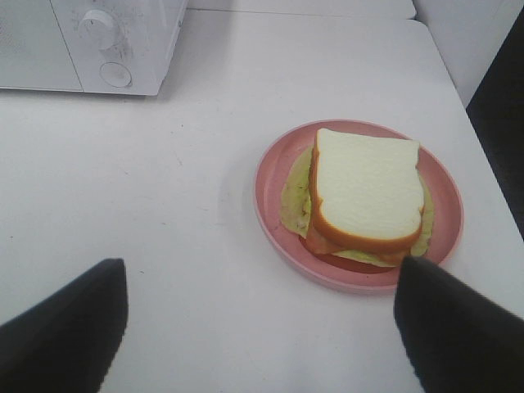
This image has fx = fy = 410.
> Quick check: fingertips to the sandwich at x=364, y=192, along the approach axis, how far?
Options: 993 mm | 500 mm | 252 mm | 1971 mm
252 mm
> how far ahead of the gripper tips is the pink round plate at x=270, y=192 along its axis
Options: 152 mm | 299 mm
299 mm
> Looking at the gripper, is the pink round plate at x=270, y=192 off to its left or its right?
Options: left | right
right
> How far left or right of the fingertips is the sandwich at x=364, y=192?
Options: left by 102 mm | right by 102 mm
right by 102 mm
